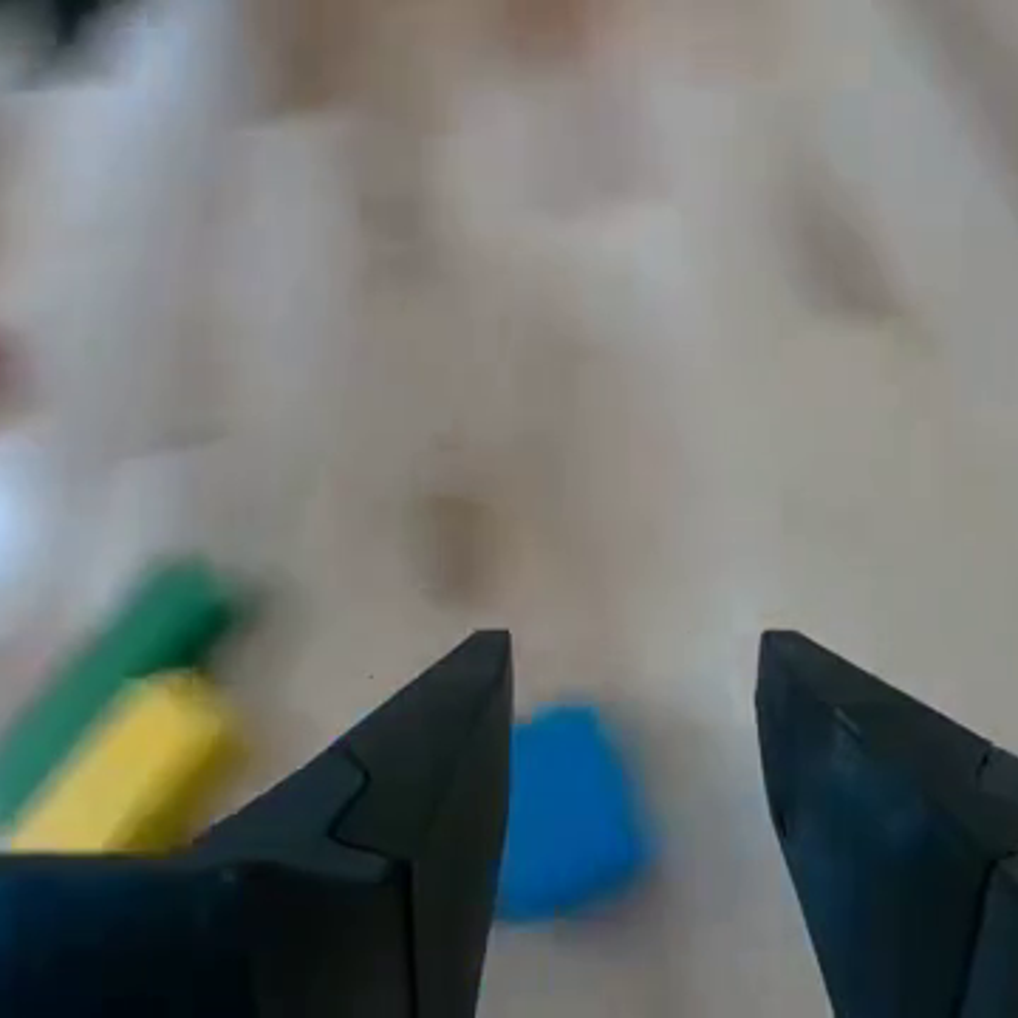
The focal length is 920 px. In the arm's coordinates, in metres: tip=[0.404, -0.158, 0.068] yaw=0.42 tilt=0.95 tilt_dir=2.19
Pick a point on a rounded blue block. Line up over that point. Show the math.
Rounded blue block: pixel (575, 832)
Where the gripper would land: (729, 833)
Gap right in the image ≈ -0.024 m
Gap up in the image ≈ -0.003 m
Image right, in the arm's axes = (cos(yaw), sin(yaw)) = (cos(0.42), sin(0.42)) = (0.913, 0.408)
Image up, in the arm's axes = (-sin(yaw), cos(yaw)) = (-0.408, 0.913)
Move = gap right × image right + gap up × image up = -0.024 × (0.913, 0.408) + (-0.003) × (-0.408, 0.913) = (-0.021, -0.013) m
Goal = tip + move = (0.404, -0.158) + (-0.021, -0.013) = (0.383, -0.171) m
Distance to move = √((-0.021)² + (-0.013)²) = 0.025 m
Lined up already (within 0.02 m)? 0.025 ≥ 0.02, so no
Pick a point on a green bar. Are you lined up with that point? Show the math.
Green bar: pixel (179, 612)
Where the gripper would land: (729, 833)
Gap right in the image ≈ -0.122 m
Gap up in the image ≈ 0.056 m
Image right, in the arm's axes = (cos(yaw), sin(yaw)) = (cos(0.42), sin(0.42)) = (0.913, 0.408)
Image up, in the arm's axes = (-sin(yaw), cos(yaw)) = (-0.408, 0.913)
Move = gap right × image right + gap up × image up = -0.122 × (0.913, 0.408) + 0.056 × (-0.408, 0.913) = (-0.134, 0.001) m
Goal = tip + move = (0.404, -0.158) + (-0.134, 0.001) = (0.270, -0.157) m
Distance to move = √((-0.134)² + 0.001²) = 0.134 m
Lined up (within 0.02 m)? 0.134 ≥ 0.02, so no
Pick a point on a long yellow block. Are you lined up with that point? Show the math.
Long yellow block: pixel (117, 804)
Where the gripper would land: (729, 833)
Gap right in the image ≈ -0.127 m
Gap up in the image ≈ 0.011 m
Image right, in the arm's axes = (cos(yaw), sin(yaw)) = (cos(0.42), sin(0.42)) = (0.913, 0.408)
Image up, in the arm's axes = (-sin(yaw), cos(yaw)) = (-0.408, 0.913)
Move = gap right × image right + gap up × image up = -0.127 × (0.913, 0.408) + 0.011 × (-0.408, 0.913) = (-0.120, -0.042) m
Goal = tip + move = (0.404, -0.158) + (-0.120, -0.042) = (0.284, -0.200) m
Distance to move = √((-0.120)² + (-0.042)²) = 0.127 m
Lined up (within 0.02 m)? 0.127 ≥ 0.02, so no
